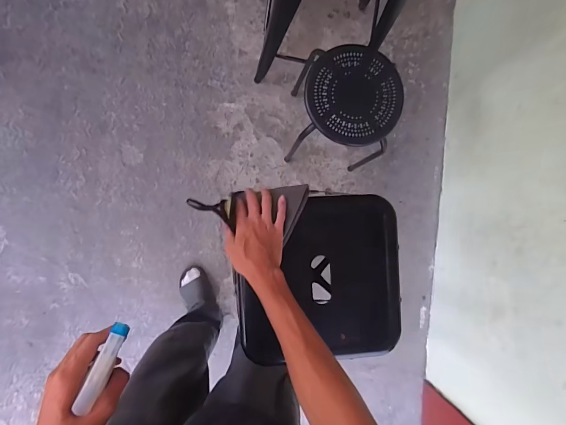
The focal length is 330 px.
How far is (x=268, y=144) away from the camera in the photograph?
1.33 metres

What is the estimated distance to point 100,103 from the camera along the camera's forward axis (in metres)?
1.24

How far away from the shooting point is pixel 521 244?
0.97 m

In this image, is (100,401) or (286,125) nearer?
(100,401)

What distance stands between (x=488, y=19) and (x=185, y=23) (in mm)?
1112

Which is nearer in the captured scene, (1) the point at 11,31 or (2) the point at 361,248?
(2) the point at 361,248

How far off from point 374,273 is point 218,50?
110.7cm

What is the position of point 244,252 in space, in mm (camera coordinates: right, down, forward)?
(-61, 65, 528)

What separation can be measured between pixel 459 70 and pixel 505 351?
104.1 centimetres

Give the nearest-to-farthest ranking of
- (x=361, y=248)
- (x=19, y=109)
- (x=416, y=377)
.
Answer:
(x=361, y=248), (x=19, y=109), (x=416, y=377)

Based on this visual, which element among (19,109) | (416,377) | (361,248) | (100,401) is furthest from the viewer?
(416,377)

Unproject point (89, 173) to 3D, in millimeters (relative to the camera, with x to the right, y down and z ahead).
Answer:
(-733, -148, 1245)

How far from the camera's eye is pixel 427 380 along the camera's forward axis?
1.36 meters

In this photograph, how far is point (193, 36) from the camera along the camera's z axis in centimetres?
128.8

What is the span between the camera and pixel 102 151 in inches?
49.03

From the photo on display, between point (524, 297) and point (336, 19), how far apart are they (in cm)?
122.3

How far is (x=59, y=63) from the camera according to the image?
1.23 meters

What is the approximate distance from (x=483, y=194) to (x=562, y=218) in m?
0.31

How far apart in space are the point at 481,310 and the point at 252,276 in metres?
0.97

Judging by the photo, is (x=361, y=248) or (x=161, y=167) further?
(x=161, y=167)

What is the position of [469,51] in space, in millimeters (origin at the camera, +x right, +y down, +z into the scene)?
(711, -613, 1253)

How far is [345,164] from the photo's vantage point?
1.37 metres

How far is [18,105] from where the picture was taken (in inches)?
47.73
